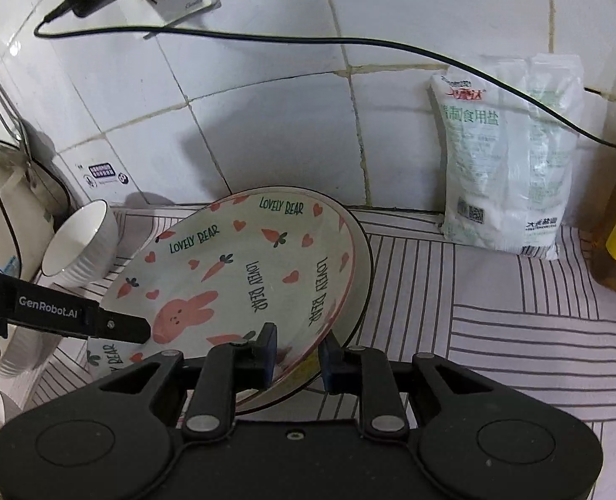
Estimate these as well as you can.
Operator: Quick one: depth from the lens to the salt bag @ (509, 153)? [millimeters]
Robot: approximately 152 mm
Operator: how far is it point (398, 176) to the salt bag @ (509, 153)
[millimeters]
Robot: approximately 109 mm
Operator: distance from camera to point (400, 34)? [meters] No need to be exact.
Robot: approximately 0.16 m
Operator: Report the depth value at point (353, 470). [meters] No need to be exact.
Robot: approximately 0.04 m
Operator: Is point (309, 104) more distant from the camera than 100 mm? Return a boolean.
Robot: true
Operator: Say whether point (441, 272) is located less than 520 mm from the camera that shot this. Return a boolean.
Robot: true
